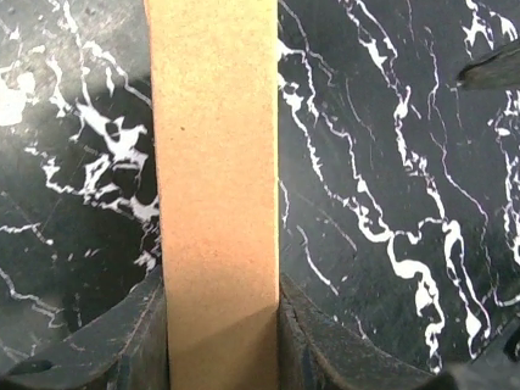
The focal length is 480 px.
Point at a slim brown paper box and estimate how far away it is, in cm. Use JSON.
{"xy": [211, 9], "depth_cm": 10.3}
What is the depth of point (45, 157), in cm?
21.0
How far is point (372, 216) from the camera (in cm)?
29.8
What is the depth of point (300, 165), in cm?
27.0
